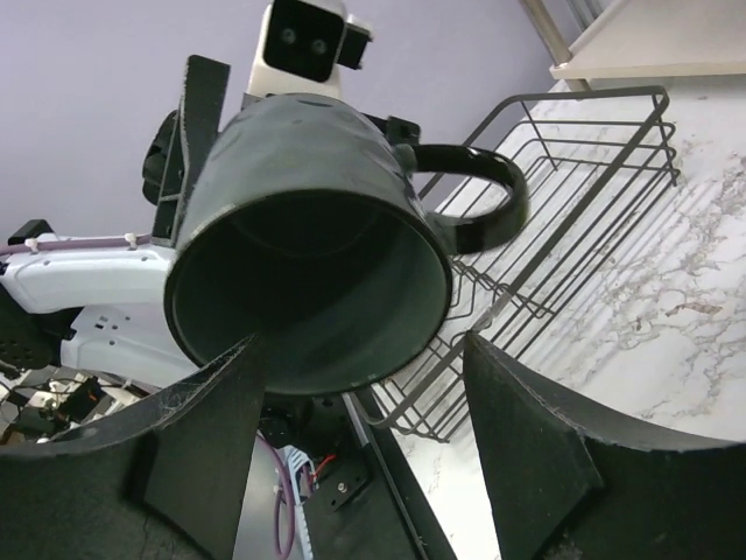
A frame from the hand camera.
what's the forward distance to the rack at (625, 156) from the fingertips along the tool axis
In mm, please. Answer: Around 252 mm to go.
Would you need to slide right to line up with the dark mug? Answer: No
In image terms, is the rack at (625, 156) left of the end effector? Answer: No
